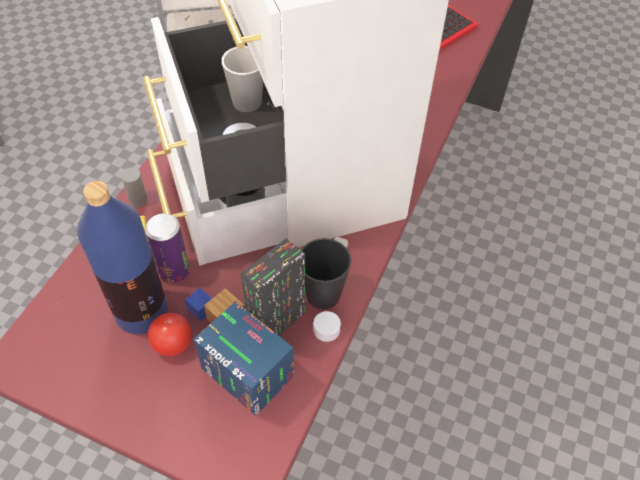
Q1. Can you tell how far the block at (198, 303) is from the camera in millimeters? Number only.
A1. 1123

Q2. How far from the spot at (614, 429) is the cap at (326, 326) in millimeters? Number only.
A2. 1229

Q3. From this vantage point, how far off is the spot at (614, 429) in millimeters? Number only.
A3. 1945

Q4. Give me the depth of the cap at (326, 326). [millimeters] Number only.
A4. 1113

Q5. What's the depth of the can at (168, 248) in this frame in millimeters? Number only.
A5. 1095

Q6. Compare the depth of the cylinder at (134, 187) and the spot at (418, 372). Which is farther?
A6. spot at (418, 372)

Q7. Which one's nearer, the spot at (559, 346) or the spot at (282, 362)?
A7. spot at (282, 362)

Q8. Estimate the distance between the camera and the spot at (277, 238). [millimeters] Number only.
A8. 1211

